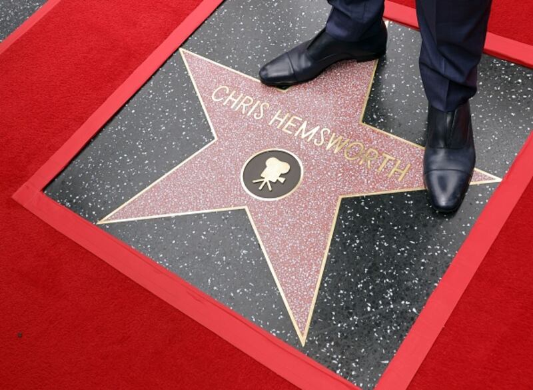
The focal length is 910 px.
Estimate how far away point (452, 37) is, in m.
1.608
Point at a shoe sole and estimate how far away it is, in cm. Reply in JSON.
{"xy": [296, 83], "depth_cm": 198.9}
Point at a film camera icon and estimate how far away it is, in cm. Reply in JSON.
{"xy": [272, 173], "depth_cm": 187.1}
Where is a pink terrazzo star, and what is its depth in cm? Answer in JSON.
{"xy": [316, 153], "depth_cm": 188.2}
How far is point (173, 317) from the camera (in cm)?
174.1
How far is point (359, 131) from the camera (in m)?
1.893
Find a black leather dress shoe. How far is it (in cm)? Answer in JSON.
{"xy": [319, 57], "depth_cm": 195.3}
